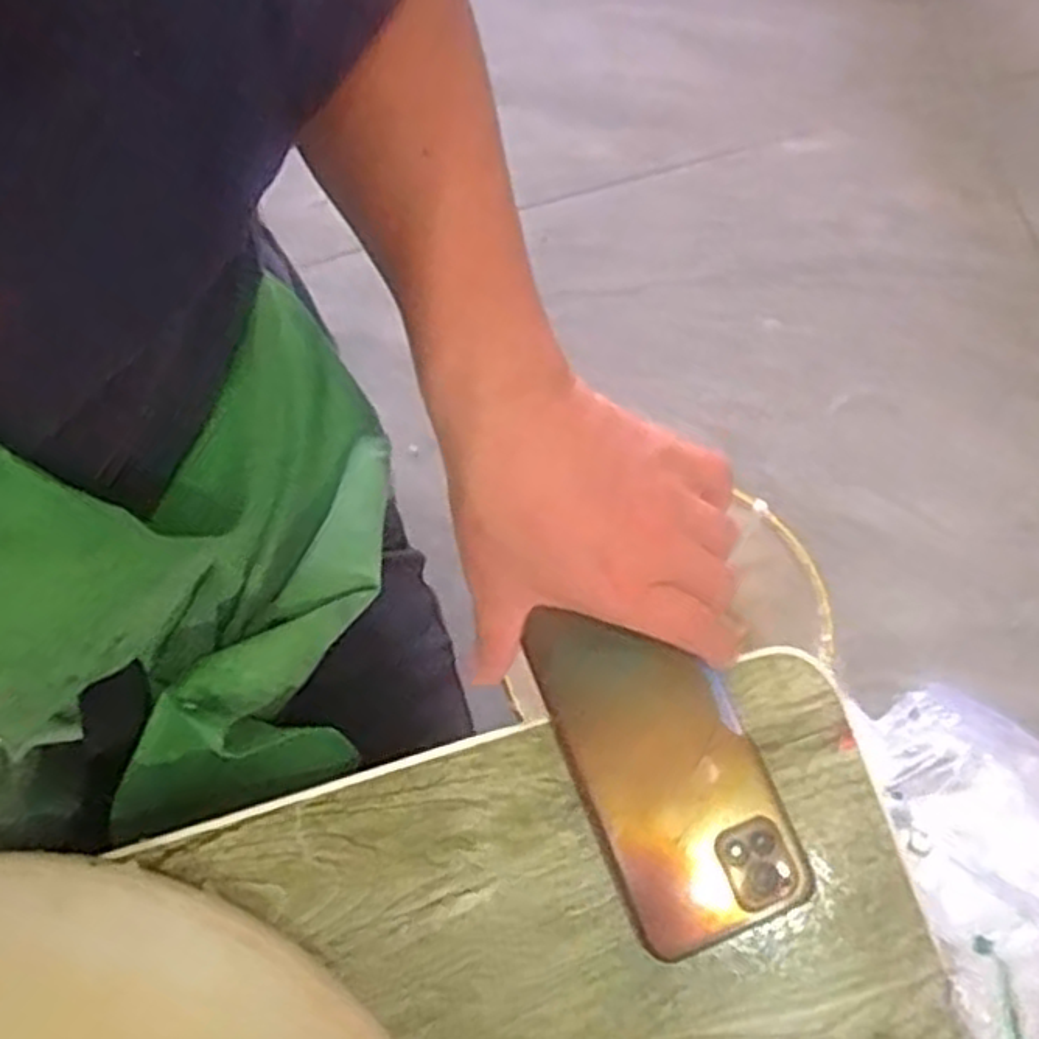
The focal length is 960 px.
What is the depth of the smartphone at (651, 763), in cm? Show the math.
Opposite edges: (555, 608), (703, 951)
Real size parallel to the image plane: about 16.1 cm
Apparent size = sqrt((703 - 555)^2 + (951 - 608)^2) = 374 px
Distance = focal length * real size / apparent size = 960 * 16.1 / 374 = 41.3 cm
